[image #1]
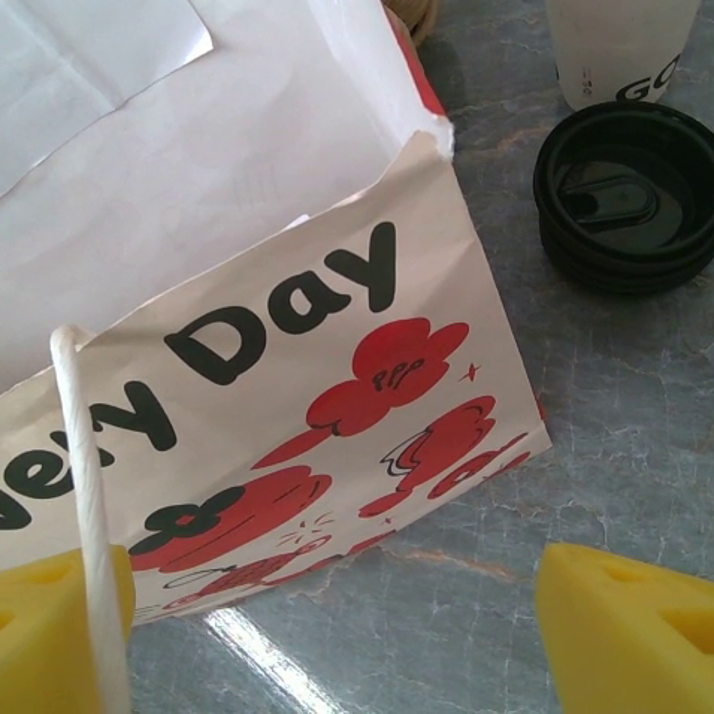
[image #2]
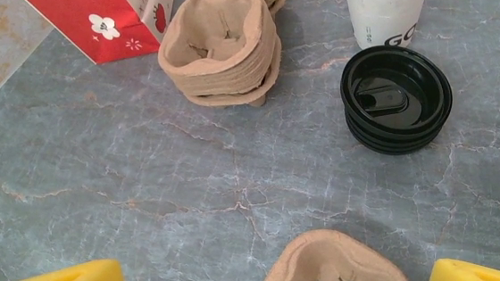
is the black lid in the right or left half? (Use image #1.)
right

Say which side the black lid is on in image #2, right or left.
right

